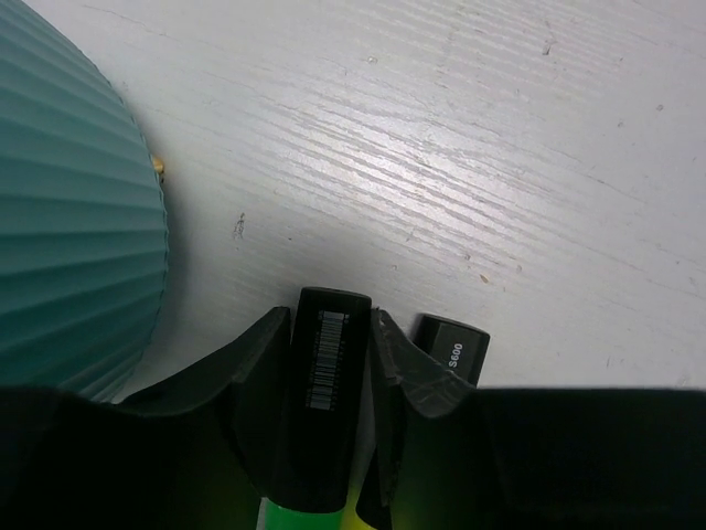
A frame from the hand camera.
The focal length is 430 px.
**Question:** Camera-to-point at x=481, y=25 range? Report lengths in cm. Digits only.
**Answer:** 14.2

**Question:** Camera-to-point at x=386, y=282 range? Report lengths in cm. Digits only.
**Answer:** 15.0

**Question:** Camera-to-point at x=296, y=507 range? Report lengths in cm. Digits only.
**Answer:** 14.1

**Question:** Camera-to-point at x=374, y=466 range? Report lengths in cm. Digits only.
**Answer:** 14.4

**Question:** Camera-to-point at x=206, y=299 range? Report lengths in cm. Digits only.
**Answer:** 15.0

